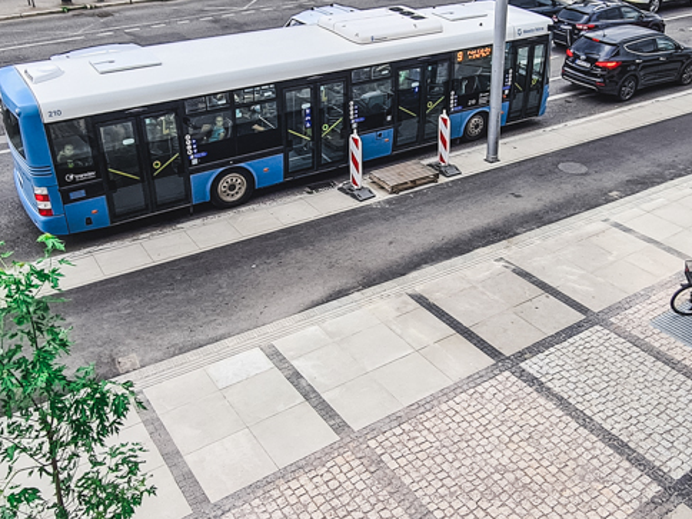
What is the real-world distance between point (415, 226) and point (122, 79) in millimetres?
5586

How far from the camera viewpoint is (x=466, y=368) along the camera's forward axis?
31.7ft

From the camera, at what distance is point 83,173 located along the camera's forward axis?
39.6 ft

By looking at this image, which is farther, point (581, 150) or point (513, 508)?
point (581, 150)

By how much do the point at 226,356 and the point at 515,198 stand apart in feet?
22.9

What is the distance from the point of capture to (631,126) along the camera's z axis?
17.9 metres

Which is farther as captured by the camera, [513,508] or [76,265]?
[76,265]

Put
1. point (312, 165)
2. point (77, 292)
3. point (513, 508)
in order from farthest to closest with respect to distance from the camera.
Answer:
point (312, 165) > point (77, 292) > point (513, 508)

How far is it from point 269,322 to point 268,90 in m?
4.59

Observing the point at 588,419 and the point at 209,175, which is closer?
the point at 588,419

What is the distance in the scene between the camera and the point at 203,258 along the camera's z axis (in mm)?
12448

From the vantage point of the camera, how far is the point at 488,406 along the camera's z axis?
9.01 m

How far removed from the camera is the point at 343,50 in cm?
1374

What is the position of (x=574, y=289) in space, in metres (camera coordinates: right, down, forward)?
(3.51, 0.44, 11.28)

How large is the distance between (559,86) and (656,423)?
1412 centimetres

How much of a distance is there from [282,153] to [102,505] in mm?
9675

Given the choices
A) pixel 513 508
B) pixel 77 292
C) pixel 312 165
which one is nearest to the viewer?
pixel 513 508

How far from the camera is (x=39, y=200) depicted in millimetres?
11909

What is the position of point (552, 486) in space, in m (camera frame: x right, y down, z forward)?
(2.20, 2.40, 7.93)

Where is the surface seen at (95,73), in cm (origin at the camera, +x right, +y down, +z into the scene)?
(-414, -310, 1218)

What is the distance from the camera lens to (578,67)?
65.0 ft

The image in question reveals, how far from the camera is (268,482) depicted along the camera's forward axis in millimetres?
8088

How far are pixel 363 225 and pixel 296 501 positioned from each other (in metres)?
6.42
